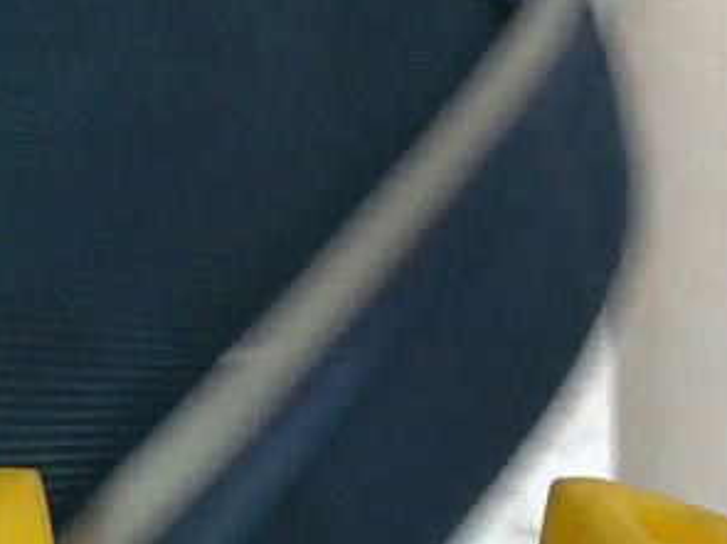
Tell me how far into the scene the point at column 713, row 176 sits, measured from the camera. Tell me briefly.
Looking through the camera, the point at column 713, row 176 is about 734 mm away.
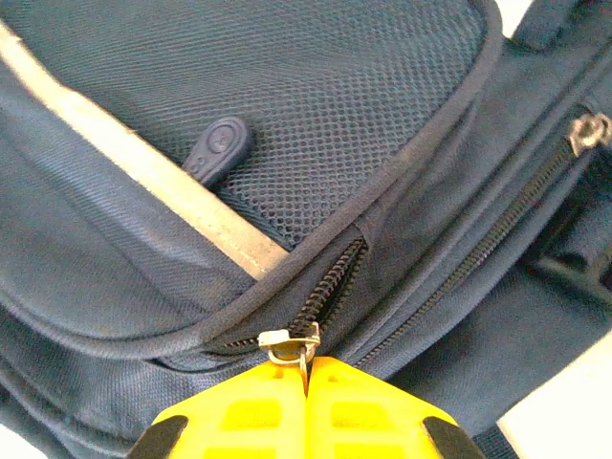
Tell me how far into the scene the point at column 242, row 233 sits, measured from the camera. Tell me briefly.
Looking through the camera, the point at column 242, row 233 is about 99 mm away.
